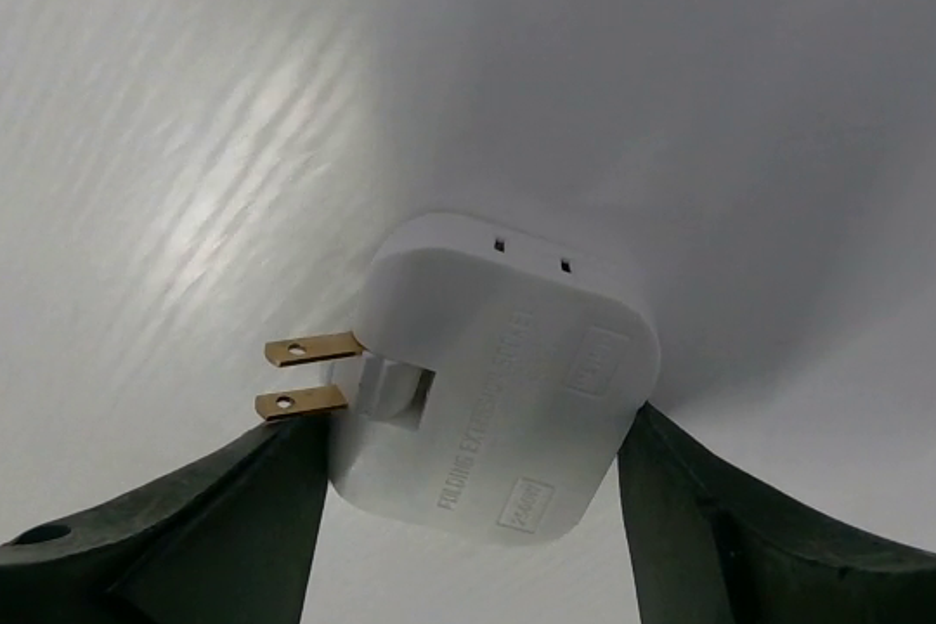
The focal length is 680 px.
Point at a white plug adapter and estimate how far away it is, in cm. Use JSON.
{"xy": [501, 382], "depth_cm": 12.5}
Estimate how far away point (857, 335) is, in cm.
13.7
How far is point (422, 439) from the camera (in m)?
0.13
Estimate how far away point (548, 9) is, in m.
0.11
